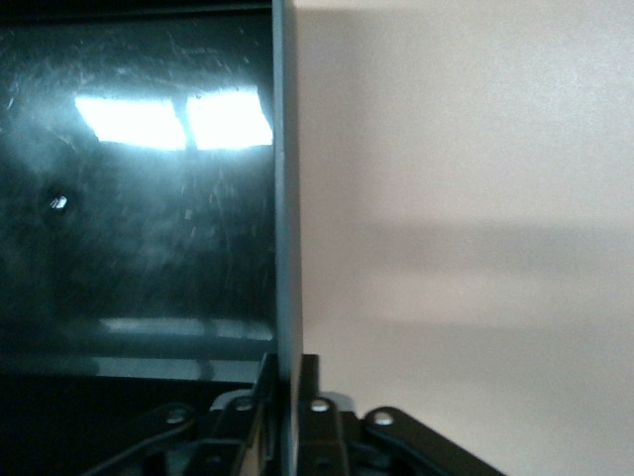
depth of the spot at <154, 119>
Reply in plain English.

Depth: 236 mm.

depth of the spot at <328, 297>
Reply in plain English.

Depth: 241 mm.

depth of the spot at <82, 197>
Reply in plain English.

Depth: 248 mm.

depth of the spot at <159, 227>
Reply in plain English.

Depth: 246 mm.

